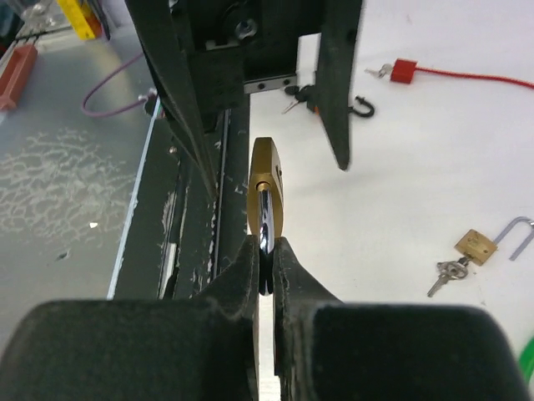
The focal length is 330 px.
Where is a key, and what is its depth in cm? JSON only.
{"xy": [451, 271], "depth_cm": 33.0}
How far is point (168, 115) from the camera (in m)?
0.23
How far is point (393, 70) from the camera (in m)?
0.48
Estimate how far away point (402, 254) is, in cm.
35.4
